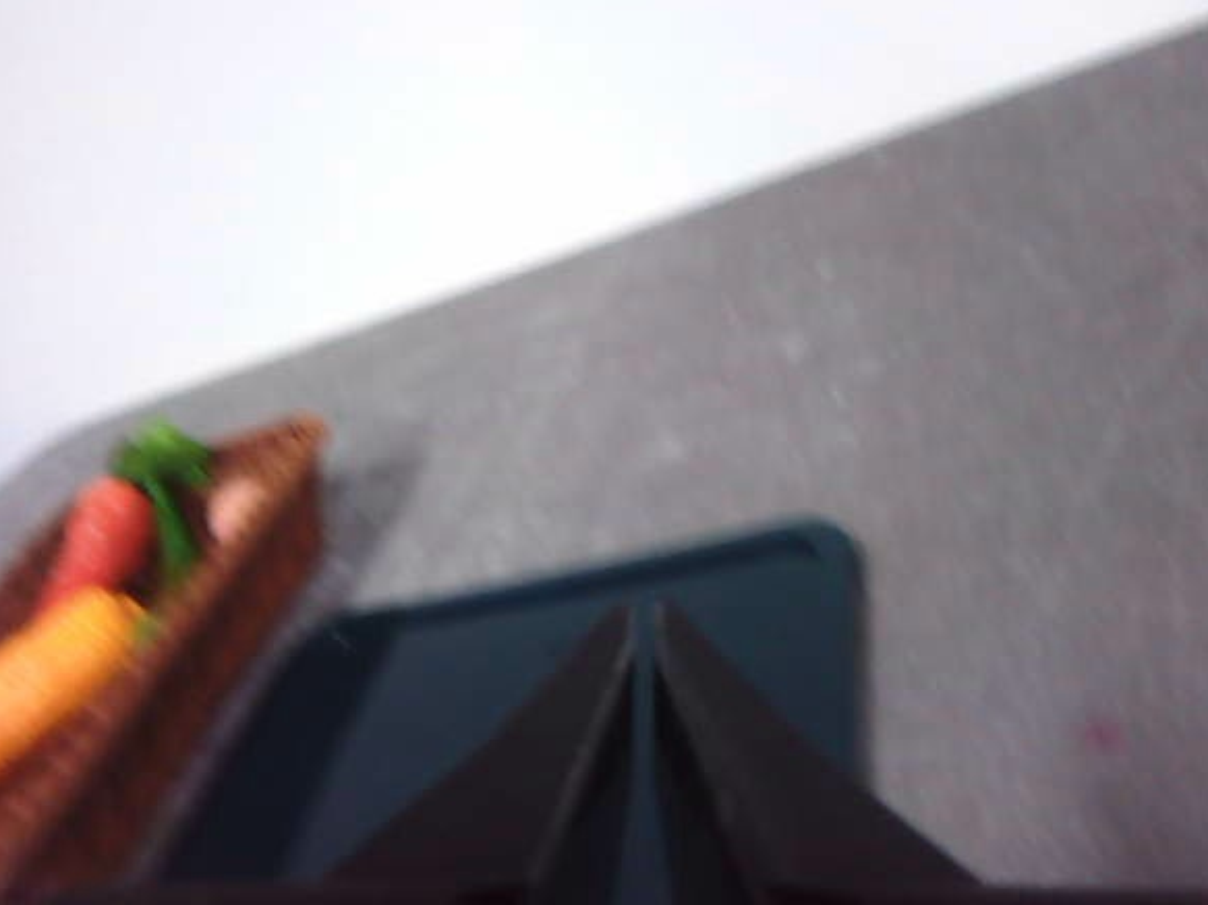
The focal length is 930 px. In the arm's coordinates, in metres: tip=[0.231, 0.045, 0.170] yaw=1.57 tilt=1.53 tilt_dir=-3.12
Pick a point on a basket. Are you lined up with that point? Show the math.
Basket: pixel (148, 740)
Where the gripper would land if lowered straight down: below the picture
Error right in the picture ≈ -0.271 m
Error up in the picture ≈ 0.194 m
Picture right, in the arm's axes = (cos(yaw), sin(yaw)) = (cos(1.57), sin(1.57)) = (0.001, 1.000)
Picture up, in the arm's axes = (-sin(yaw), cos(yaw)) = (-1.000, 0.001)
Move = error right · picture right + error up · picture up = -0.271 · (0.001, 1.000) + 0.194 · (-1.000, 0.001) = (-0.194, -0.271) m
New position = tip + move = (0.231, 0.045) + (-0.194, -0.271) = (0.037, -0.226) m
Length of the move = √((-0.194)² + (-0.271)²) = 0.333 m
Lined up (within 0.02 m)? 0.333 ≥ 0.02, so no
